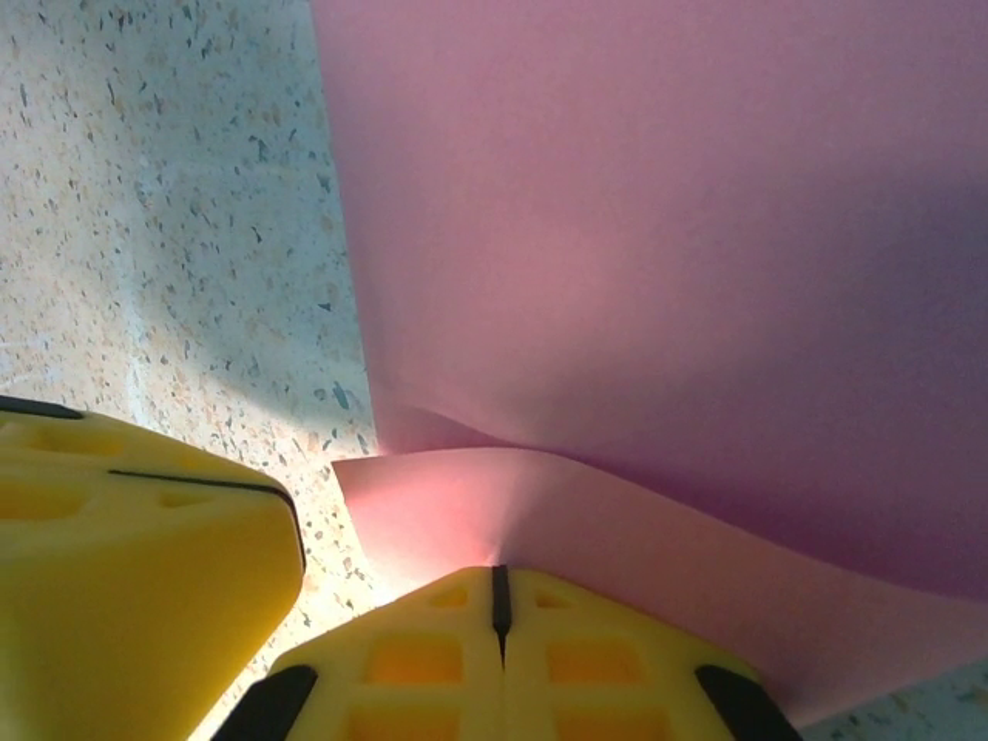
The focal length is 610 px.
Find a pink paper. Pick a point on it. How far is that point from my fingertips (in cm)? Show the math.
Where the fingertips would meet: pixel (505, 601), depth ≈ 9.3 cm
Pink paper: pixel (835, 636), depth ≈ 6.3 cm
Forward = object depth - fingertip depth = 6.3 - 9.3 = -3.0 cm
Right of the fingertips ≈ 3.5 cm
Down from the fingertips ≈ -0.7 cm
Distance = sqrt(forward^2 + right^2 + down^2) = sqrt((-3.0)^2 + 3.5^2 + (-0.7)^2) = 4.7 cm
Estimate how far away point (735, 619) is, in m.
0.070
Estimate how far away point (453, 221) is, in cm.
8.4
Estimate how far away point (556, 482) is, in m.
0.082
